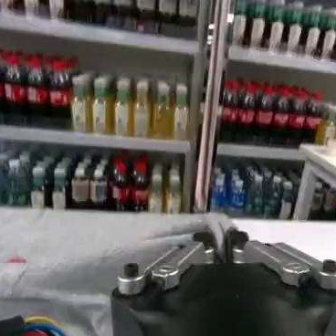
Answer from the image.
> Camera-to-grey T-shirt at (37, 247) range in centimetres?
Roughly 34.9 cm.
> Next, the distance between the point at (89, 193) and the grey T-shirt at (37, 247). Measure in centimetres.
Roughly 87.5 cm.
> Nearer to camera: the point at (89, 193), or the point at (44, 230)?
The point at (44, 230) is in front.
> Quick one: how much further out is the point at (150, 80) than the point at (195, 21) in centimetres?
34.1 cm.
> Estimate depth: the point at (69, 104). Measure in centimetres.
About 114.0 cm.
> Find the distance between the point at (18, 40) and the camera. Measure in centimetres.
Depth: 136.1 cm.
> How far apart, point to point, are the point at (44, 230) and the point at (195, 21) in centimetres?
96.4 cm
> How far back from the lens is the point at (266, 27) in centimetres?
Estimated at 109.8 cm.
